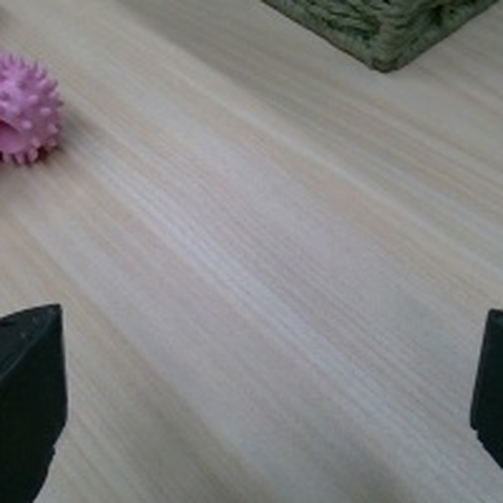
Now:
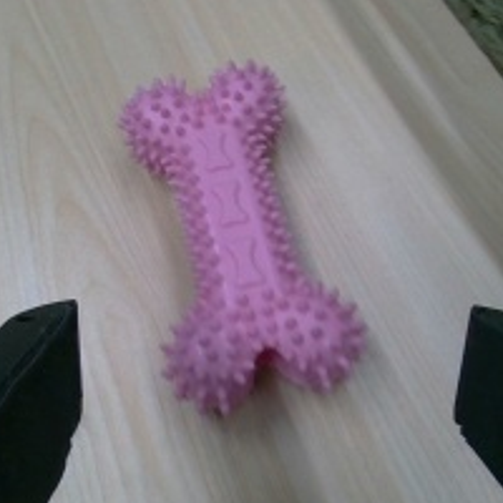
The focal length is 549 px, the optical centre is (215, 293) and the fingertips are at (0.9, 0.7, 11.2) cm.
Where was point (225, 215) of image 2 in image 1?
out of view
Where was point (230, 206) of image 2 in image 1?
out of view
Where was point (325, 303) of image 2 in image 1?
[13, 66]
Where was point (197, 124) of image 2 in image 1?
out of view
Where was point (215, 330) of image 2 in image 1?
out of view
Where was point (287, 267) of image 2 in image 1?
out of view
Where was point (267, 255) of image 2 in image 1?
out of view
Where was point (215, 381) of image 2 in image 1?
out of view
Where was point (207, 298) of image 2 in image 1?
out of view
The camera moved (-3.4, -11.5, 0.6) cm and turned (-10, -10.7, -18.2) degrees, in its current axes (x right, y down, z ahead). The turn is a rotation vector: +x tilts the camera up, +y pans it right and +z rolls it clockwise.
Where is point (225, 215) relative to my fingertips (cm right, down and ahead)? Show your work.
Same point in image 1: out of view, so can't triangulate
Depth: about 16.7 cm
Right of the camera = (x - centre x) * depth / focal length = (225 - 215) * 16.7 / 549 = 0.3 cm
Down from the camera = (y - centre y) * depth / focal length = (215 - 293) * 16.7 / 549 = -2.4 cm
From the fingertips = (right, down, depth) - fingertips = (0.3, -2.4, 16.7) - (0.9, 0.7, 11.2) = (-0.6, -3.1, 5.5) cm
Would closing now pinch that exact spot? no
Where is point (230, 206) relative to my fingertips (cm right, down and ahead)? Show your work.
Same point in image 1: out of view, so can't triangulate
Depth: about 16.8 cm
Right of the camera = (x - centre x) * depth / focal length = (230 - 215) * 16.8 / 549 = 0.5 cm
Down from the camera = (y - centre y) * depth / focal length = (206 - 293) * 16.8 / 549 = -2.7 cm
From the fingertips = (right, down, depth) - fingertips = (0.5, -2.7, 16.8) - (0.9, 0.7, 11.2) = (-0.4, -3.4, 5.6) cm
Would closing now pinch that exact spot? no
